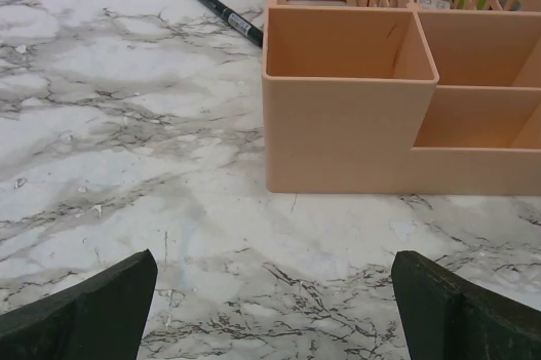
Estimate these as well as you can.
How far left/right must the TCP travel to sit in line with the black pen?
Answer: 3.8 centimeters to the left
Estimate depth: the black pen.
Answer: Roughly 35.4 centimeters
